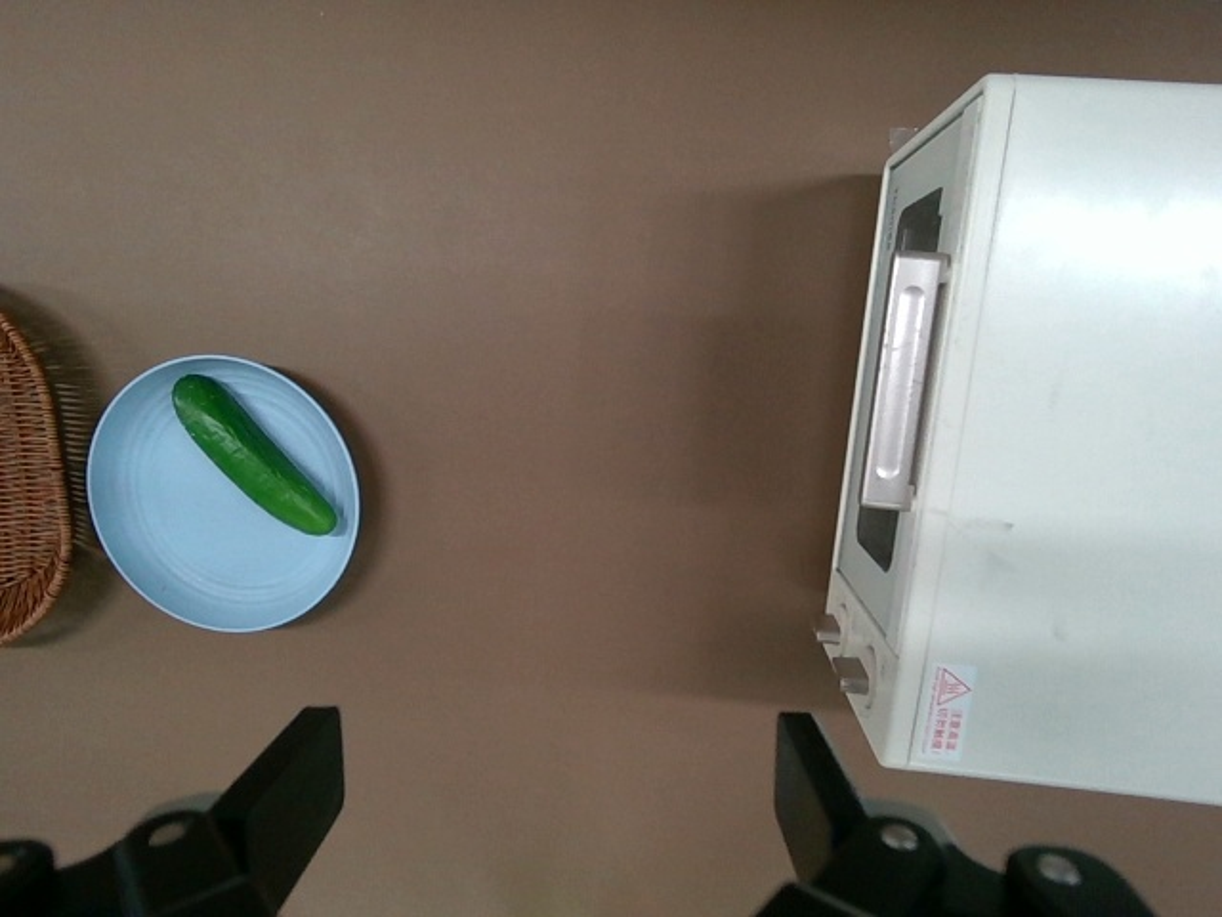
width (the plate): 22.2cm
depth to the handle: 37.1cm
measured distance the plate at (x=184, y=535) to the handle at (x=919, y=272): 59.2cm
